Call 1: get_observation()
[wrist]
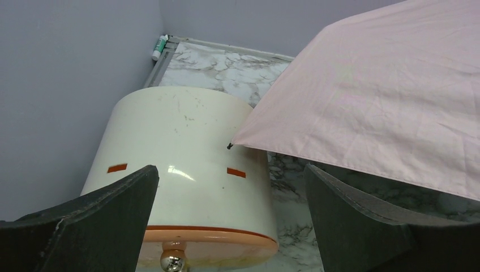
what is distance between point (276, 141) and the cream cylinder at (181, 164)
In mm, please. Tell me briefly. 93 mm
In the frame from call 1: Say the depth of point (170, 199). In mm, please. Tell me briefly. 207 mm or so.
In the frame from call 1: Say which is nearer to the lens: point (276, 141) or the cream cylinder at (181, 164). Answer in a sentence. Point (276, 141) is in front.
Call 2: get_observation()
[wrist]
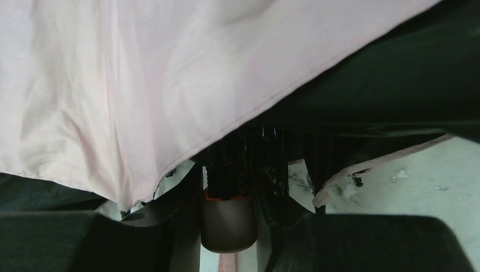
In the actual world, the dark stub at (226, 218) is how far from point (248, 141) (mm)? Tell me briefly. About 35 mm apart.
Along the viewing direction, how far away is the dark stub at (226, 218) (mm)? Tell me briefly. About 107 mm.
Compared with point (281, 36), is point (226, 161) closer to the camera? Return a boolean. false
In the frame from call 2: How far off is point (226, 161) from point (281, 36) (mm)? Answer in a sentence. They're about 60 mm apart.
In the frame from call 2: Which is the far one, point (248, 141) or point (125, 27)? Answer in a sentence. Point (248, 141) is the farther one.
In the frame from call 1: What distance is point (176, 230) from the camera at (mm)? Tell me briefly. 197 mm from the camera.
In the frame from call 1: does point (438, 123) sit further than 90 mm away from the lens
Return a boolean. true
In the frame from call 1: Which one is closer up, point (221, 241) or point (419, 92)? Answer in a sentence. I'd say point (419, 92).
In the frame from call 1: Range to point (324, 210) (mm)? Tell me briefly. Roughly 114 mm.
